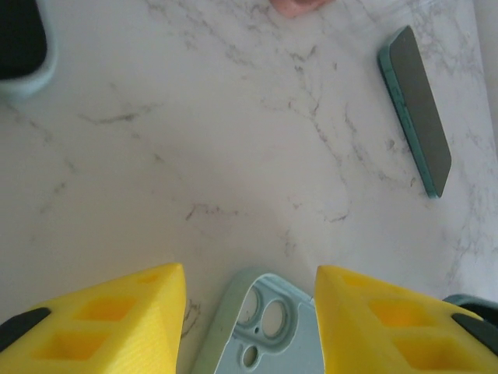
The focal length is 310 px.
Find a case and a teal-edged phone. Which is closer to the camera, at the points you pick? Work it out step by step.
Case: at (268, 331), depth ~ 12.8 cm
Teal-edged phone: at (416, 110), depth ~ 25.4 cm
Comparison: 12.8 < 25.4
Closer: case
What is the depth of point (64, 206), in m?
0.084
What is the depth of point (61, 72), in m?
0.087
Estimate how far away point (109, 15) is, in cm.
9.8
